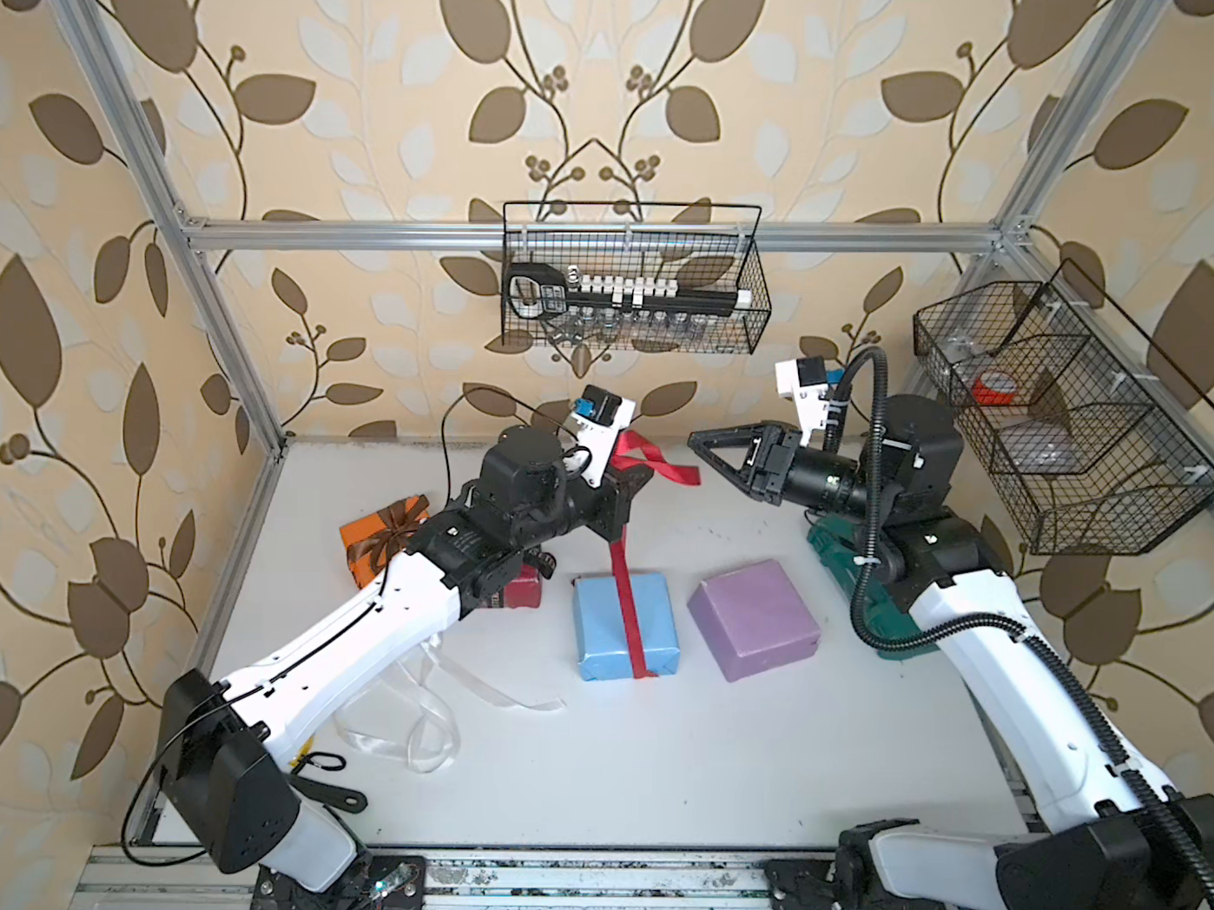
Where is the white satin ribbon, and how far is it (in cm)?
(431, 737), 87.0 cm
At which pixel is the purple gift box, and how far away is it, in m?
(752, 618), 0.899 m
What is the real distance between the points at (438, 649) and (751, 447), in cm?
56.0
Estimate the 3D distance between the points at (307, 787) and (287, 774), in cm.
3.4
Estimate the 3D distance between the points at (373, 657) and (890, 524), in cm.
44.5
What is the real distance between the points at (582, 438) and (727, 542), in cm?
55.5
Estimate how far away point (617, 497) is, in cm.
60.9
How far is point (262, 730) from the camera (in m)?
0.422
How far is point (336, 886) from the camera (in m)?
0.641
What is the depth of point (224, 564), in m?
1.110
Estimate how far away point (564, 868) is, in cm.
78.1
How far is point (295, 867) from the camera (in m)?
0.572
